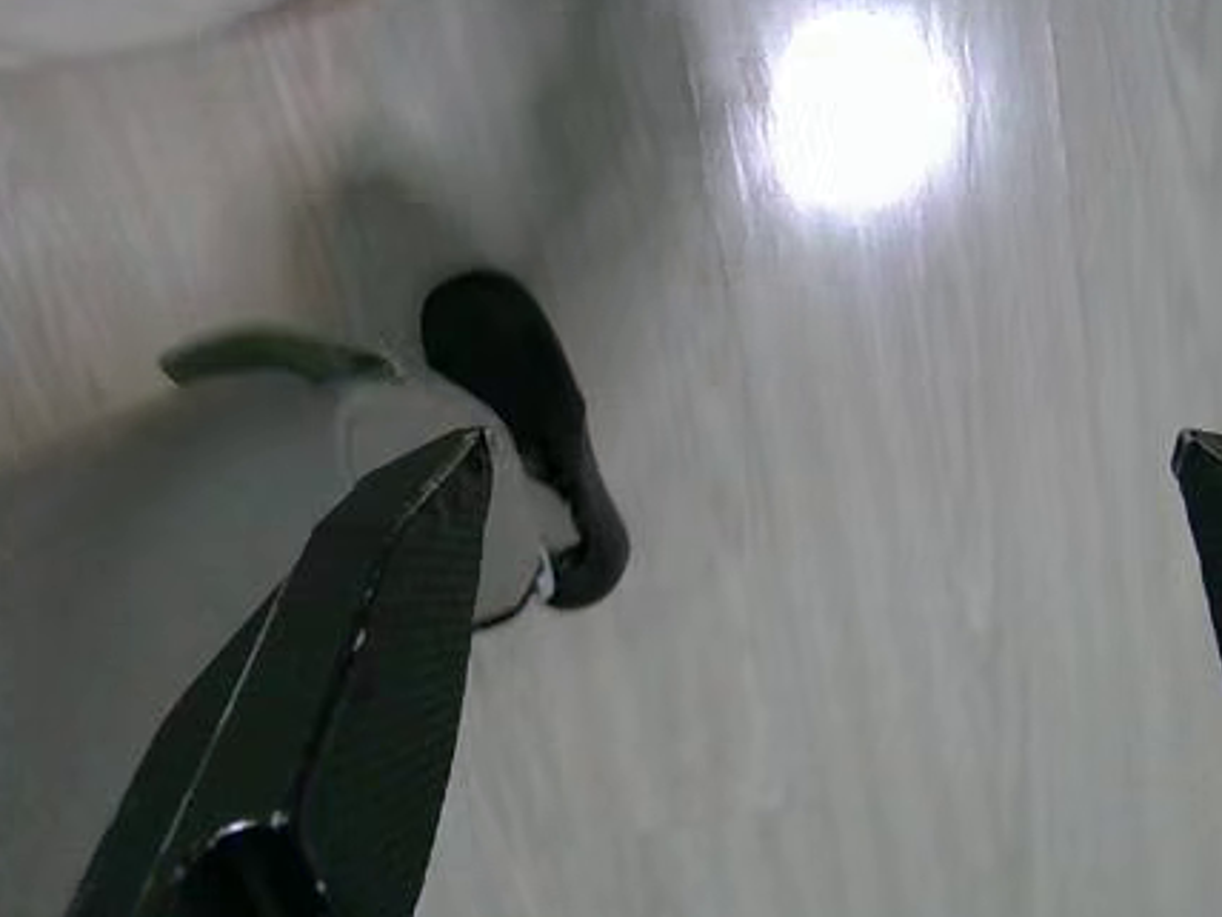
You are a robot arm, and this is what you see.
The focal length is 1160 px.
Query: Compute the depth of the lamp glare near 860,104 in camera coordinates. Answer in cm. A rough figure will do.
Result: Its depth is about 59 cm.
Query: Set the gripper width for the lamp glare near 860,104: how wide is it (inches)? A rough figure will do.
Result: Best guess: 4 in.
